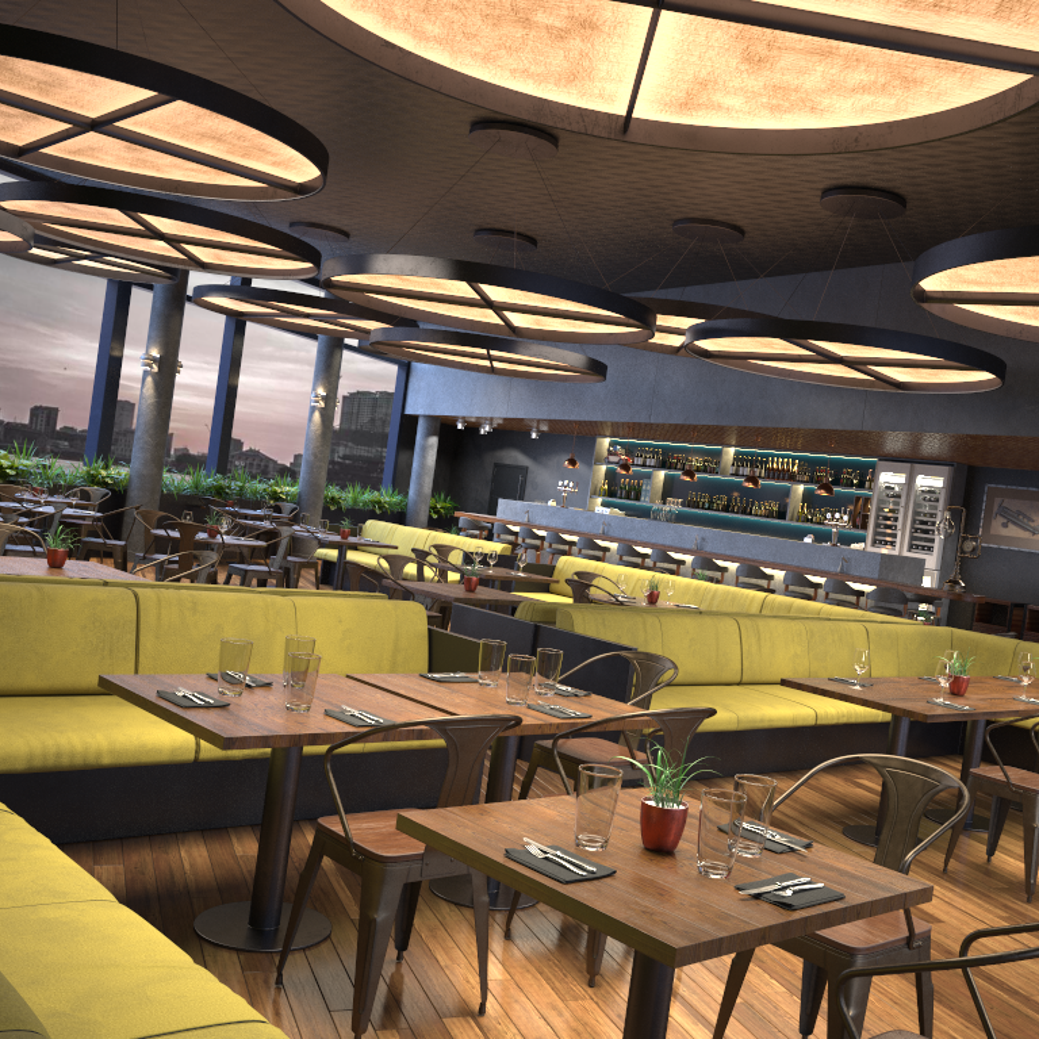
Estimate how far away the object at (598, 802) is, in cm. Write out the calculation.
Opposite edges: (603, 764), (587, 851)
Physical size ≈ 20.1 cm
Size in the image = √((603 - 587)² + (851 - 764)²) = 88 px
Focal length ≈ 1200 px
Depth = focal length × physical size / size in the image = 1200 × 20.1 / 88 = 274.1 cm
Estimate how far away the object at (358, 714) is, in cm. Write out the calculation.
Opposite edges: (327, 708), (393, 724)
Physical size ≈ 21.5 cm
Size in the image = √((393 - 327)² + (724 - 708)²) = 68 px
Depth = focal length × physical size / size in the image = 1200 × 21.5 / 68 = 379.4 cm
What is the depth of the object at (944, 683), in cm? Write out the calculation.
Opposite edges: (945, 657), (939, 701)
Physical size ≈ 23.2 cm
Size in the image = √((945 - 939)² + (701 - 657)²) = 44 px
Depth = focal length × physical size / size in the image = 1200 × 23.2 / 44 = 632.7 cm
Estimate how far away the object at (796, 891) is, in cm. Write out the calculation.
Opposite edges: (735, 886), (844, 895)
Physical size ≈ 23.5 cm
Size in the image = √((844 - 735)² + (895 - 886)²) = 109 px
Depth = focal length × physical size / size in the image = 1200 × 23.5 / 109 = 258.7 cm
